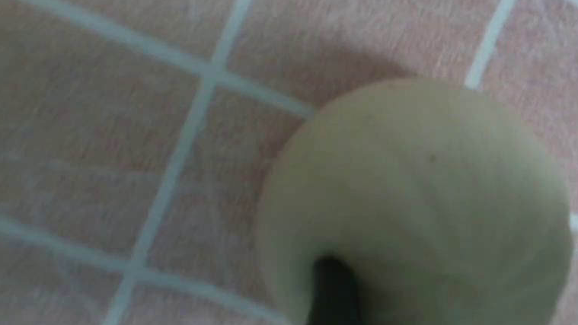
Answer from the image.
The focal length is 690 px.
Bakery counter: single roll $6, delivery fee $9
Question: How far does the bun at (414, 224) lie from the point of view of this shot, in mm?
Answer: 111mm

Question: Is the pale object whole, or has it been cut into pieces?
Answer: It looks like it is in one whole piece.

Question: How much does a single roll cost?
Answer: A single roll costs $6.

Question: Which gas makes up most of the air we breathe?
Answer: Nitrogen makes up most of the air we breathe.

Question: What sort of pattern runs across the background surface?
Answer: Light lines cross each other to form a grid.

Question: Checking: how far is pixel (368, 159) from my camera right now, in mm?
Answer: 113mm

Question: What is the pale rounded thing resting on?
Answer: It is resting on a pinkish surface.

